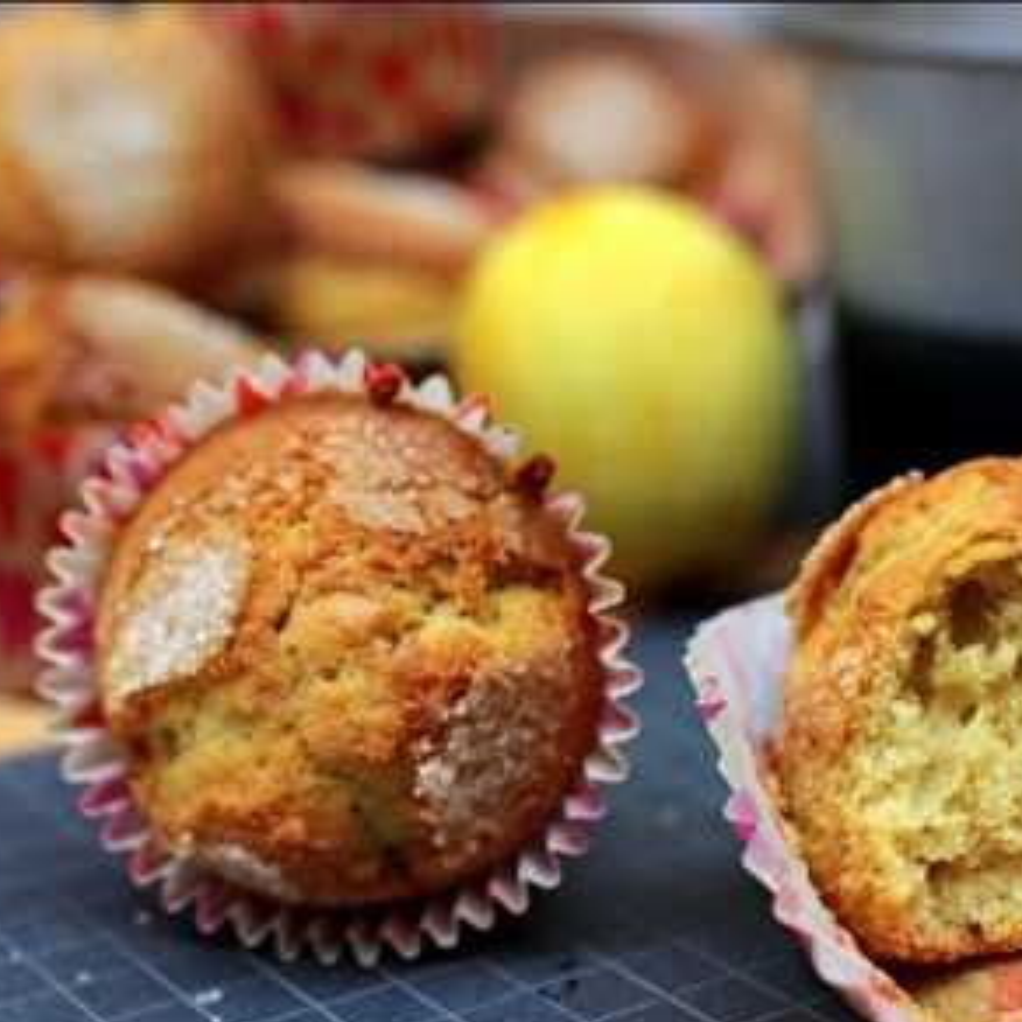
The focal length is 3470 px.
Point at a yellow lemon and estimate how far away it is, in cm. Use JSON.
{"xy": [638, 369], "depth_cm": 58.4}
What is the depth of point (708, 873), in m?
0.481
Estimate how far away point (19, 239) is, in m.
0.599
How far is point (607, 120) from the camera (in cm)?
69.4
